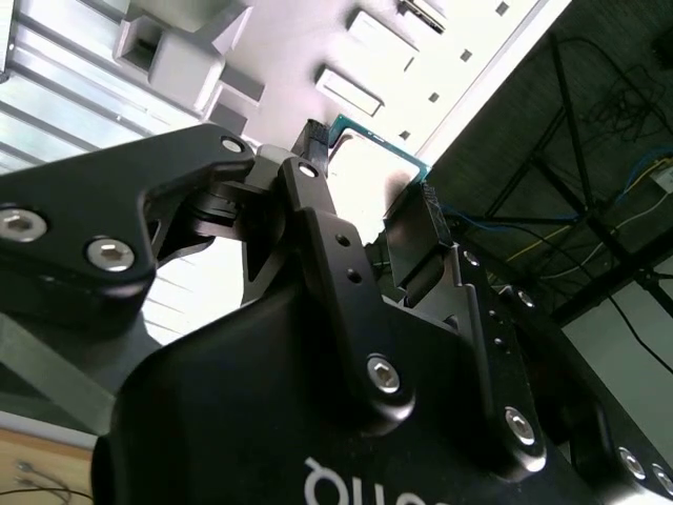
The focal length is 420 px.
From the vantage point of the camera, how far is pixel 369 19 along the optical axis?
30.2 centimetres

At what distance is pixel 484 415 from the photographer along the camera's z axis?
0.07 m

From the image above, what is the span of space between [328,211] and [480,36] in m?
0.30

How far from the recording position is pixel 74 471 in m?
0.99

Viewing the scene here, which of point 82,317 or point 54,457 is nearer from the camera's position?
point 82,317

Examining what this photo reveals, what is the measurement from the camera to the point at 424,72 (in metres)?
0.34

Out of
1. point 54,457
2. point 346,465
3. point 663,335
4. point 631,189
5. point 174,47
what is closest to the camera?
point 346,465

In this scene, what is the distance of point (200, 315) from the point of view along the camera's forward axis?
0.51 m

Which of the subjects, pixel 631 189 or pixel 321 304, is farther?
pixel 631 189

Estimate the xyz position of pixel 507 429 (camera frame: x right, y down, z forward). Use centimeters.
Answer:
(3.0, 3.1, 7.2)

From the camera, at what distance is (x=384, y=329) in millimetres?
77

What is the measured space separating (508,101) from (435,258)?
1241mm

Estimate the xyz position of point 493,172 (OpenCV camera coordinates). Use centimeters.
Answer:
(51.0, -25.2, 133.0)

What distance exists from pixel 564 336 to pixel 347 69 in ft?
0.91

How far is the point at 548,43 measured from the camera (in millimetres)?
1101

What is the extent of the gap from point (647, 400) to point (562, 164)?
730 millimetres

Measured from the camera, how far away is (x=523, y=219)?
117.9cm

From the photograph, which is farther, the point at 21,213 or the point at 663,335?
the point at 663,335

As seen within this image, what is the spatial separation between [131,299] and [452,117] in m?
0.35

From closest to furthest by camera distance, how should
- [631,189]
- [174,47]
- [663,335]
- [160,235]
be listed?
[160,235] → [174,47] → [663,335] → [631,189]

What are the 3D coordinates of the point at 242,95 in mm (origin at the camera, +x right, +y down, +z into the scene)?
(-68, -115, 307)

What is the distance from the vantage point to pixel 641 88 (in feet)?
3.90

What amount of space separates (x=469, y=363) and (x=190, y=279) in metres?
0.43
